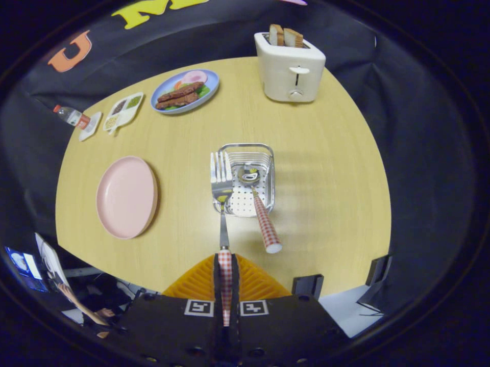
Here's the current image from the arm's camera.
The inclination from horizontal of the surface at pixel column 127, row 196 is 2°.
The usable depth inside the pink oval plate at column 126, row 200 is 22 mm.
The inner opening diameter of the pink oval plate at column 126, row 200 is 196 mm.
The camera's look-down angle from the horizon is 77°.
